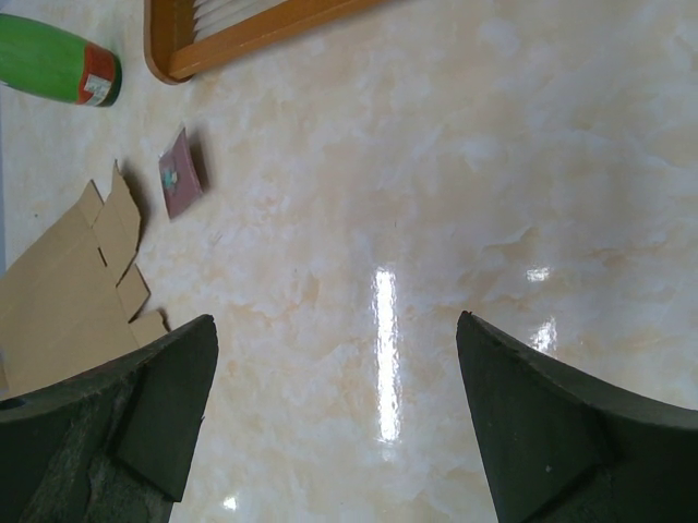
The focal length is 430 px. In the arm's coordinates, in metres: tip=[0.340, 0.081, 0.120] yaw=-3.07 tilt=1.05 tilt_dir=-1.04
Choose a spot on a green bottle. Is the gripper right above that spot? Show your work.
Green bottle: pixel (47, 62)
Spot straight below the gripper: (457, 306)
Gap right in the image ≈ -0.368 m
Gap up in the image ≈ 0.212 m
Image right, in the arm's axes = (cos(yaw), sin(yaw)) = (cos(-3.07), sin(-3.07)) = (-0.997, -0.072)
Image up, in the arm's axes = (-sin(yaw), cos(yaw)) = (0.072, -0.997)
Move = gap right * image right + gap up * image up = -0.368 * (-0.997, -0.072) + 0.212 * (0.072, -0.997) = (0.382, -0.185) m
Target = tip + move = (0.340, 0.081) + (0.382, -0.185) = (0.722, -0.104) m
Length of the move = sqrt(0.382^2 + (-0.185)^2) = 0.424 m
Lined up (within 0.02 m)? 0.424 >= 0.02, so no
